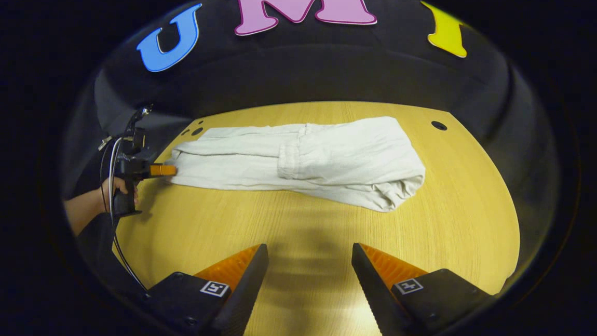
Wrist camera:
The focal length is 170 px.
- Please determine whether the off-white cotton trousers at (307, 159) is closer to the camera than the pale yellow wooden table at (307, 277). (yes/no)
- no
